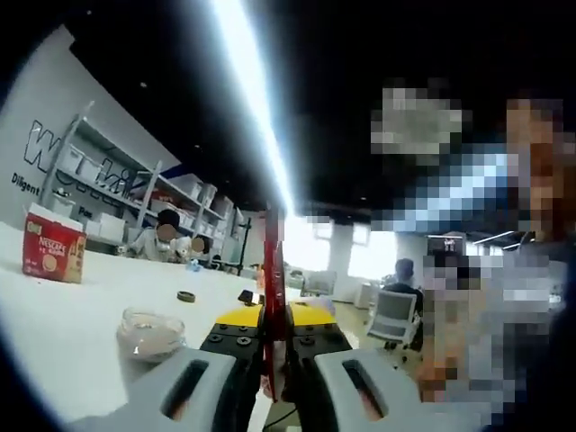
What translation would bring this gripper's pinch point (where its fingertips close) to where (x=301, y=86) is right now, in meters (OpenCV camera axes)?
(0.215, -1.396, 1.475)

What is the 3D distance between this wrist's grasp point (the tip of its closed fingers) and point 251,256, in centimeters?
473.9

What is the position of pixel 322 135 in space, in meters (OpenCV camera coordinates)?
(0.536, -1.074, 2.257)

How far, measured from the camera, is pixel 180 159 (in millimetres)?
3487

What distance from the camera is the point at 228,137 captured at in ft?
8.65

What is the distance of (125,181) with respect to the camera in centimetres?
217.2

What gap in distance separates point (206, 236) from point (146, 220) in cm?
159.5

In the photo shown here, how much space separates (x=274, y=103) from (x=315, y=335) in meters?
2.27

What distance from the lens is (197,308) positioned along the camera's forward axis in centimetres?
61.3

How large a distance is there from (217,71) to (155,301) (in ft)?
6.94

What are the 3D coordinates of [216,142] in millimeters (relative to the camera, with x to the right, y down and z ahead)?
(-1056, -1236, 2804)

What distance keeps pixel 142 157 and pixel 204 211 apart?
1833 millimetres

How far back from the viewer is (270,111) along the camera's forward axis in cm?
202.4

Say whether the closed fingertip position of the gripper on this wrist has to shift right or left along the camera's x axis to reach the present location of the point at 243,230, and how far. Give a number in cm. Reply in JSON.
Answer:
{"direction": "left", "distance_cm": 48.5}

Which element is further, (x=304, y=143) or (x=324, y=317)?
(x=304, y=143)

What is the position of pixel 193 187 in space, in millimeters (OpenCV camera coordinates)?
(-1660, -587, 3323)

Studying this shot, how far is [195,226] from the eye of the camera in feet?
11.37

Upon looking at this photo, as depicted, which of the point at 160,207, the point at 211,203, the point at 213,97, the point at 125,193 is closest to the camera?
the point at 213,97

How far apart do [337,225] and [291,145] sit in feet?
9.07

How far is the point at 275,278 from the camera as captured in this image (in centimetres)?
11.1

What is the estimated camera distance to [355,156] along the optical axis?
246.7 cm

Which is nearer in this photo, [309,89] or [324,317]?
[324,317]

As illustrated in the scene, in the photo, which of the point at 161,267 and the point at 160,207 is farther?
the point at 160,207

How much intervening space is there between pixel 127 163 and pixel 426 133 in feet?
12.55

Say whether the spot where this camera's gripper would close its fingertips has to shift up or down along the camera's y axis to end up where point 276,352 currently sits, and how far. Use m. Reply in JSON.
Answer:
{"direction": "down", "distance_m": 0.029}

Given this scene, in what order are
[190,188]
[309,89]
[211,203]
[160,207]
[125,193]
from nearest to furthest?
[309,89]
[125,193]
[160,207]
[190,188]
[211,203]

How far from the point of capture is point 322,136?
89.29 inches
